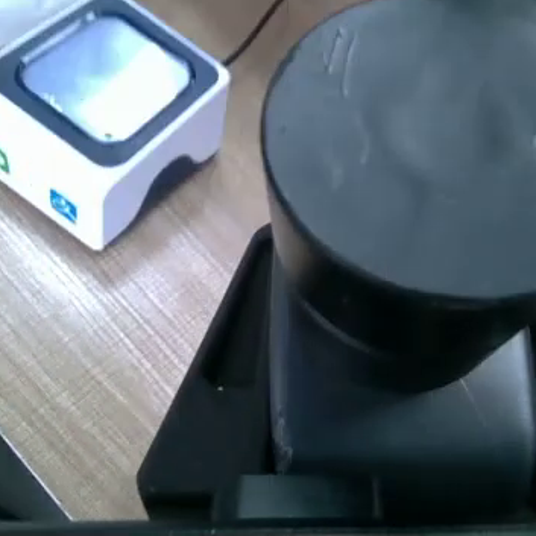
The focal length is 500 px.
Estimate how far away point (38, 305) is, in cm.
24.8
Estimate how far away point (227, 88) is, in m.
0.289
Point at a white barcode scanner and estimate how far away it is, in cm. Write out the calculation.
Position in the image: (91, 104)
Endpoints: (6, 184), (181, 35)
Span in the image = √((181 - 6)² + (184 - 35)²) = 230 px
Real span ≈ 12.7 cm
Distance from the camera = focal length × real span / span in the image = 500 × 12.7 / 230 = 27.6 cm
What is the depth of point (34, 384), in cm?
23.3
